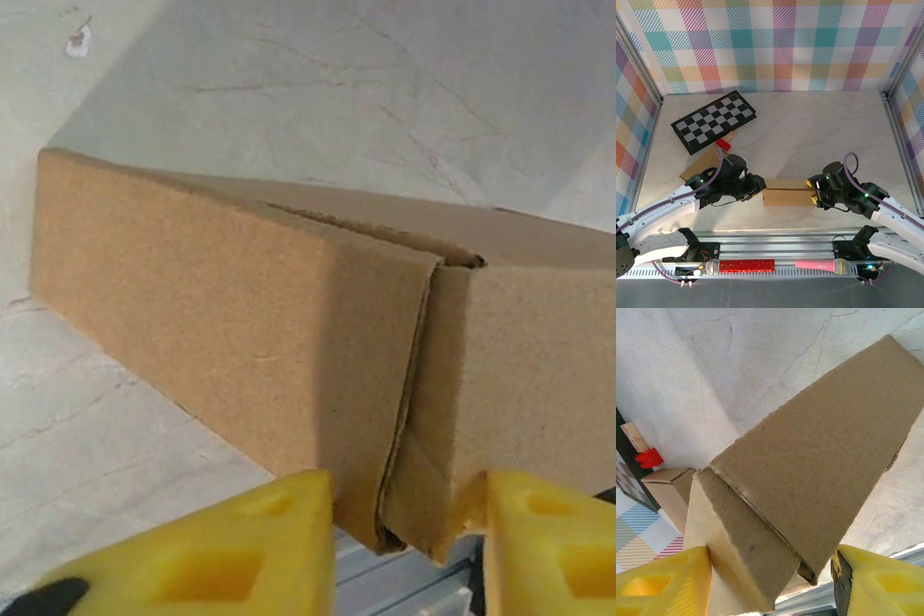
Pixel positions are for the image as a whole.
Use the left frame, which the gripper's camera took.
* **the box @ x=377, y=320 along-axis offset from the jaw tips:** 11 mm
